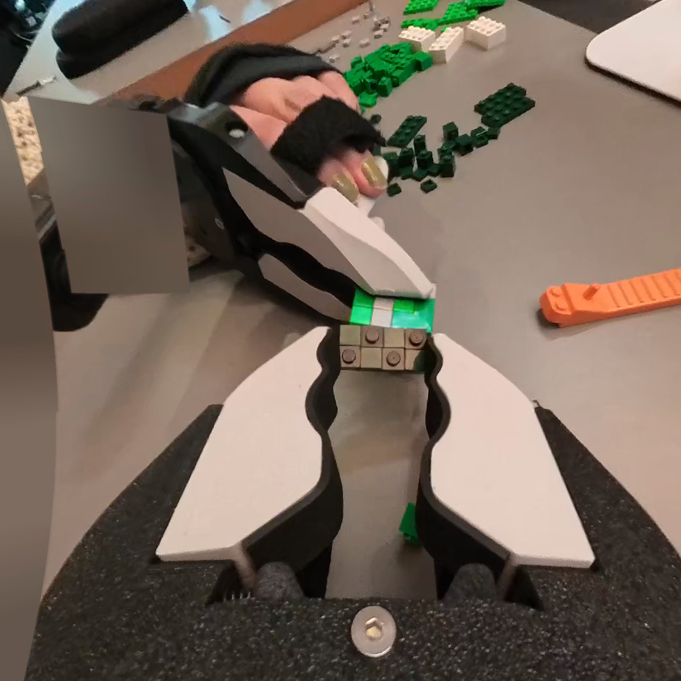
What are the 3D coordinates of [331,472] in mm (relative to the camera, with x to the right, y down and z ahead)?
(-1, 27, 76)

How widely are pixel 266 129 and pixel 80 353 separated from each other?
200mm

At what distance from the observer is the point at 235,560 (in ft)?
0.200

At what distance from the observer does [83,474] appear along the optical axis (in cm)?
21.4

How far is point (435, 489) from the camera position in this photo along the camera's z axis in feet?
0.228

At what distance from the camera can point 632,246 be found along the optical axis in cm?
17.4

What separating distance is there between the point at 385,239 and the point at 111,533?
0.119 m

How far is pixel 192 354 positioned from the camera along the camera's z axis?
0.780ft

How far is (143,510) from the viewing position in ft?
0.230

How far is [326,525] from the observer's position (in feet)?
0.234

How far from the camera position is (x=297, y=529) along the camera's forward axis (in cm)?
6.6

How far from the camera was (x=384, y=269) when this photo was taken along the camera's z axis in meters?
0.146

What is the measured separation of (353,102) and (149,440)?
0.664 ft

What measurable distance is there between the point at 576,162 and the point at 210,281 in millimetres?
238

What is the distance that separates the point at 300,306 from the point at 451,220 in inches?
4.01

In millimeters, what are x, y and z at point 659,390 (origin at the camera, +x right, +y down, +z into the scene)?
(123, 20, 135)

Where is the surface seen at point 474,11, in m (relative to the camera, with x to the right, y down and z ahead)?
(0.122, -0.291, 0.354)
